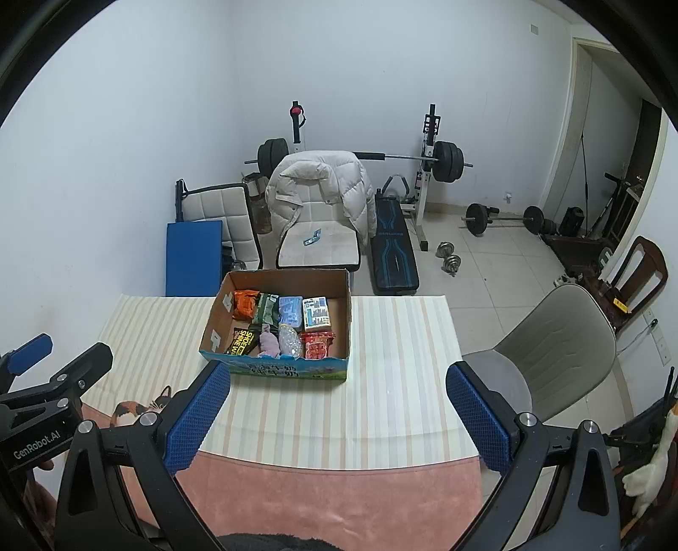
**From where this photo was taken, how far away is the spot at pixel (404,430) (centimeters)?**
The spot at pixel (404,430) sits about 47.2 centimeters away.

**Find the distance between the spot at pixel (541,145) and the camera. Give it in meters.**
Somewhere near 1.588 meters.

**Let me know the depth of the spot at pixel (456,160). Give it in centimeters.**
147.4 centimeters or so.

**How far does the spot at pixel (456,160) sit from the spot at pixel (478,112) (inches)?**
That's roughly 25.4 inches.

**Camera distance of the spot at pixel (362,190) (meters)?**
1.320 meters, roughly.

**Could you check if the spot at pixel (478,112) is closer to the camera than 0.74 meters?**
no

